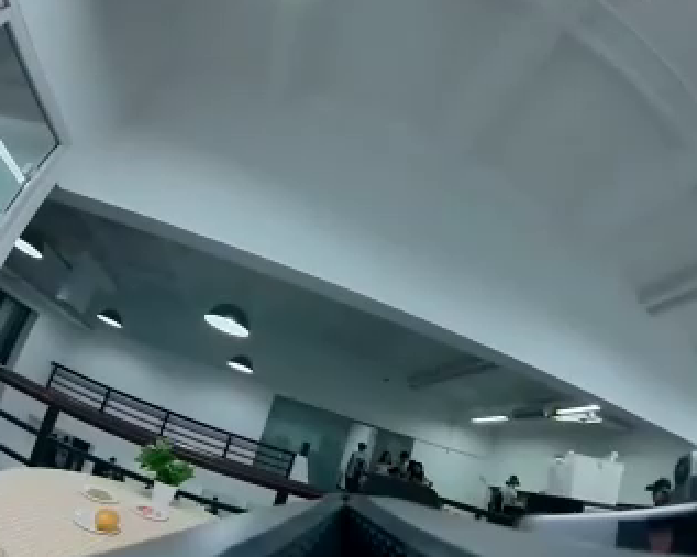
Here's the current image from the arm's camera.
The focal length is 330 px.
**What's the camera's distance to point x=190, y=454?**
4.7 feet, roughly.

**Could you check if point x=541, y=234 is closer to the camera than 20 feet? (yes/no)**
yes

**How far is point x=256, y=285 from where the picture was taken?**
Looks like 17.7 feet.

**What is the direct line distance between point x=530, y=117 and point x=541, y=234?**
It's about 3.5 feet.

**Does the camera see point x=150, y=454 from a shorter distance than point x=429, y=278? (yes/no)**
yes

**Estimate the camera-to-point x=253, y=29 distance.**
Looks like 7.5 feet.

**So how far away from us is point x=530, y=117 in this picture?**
Approximately 7.8 feet.

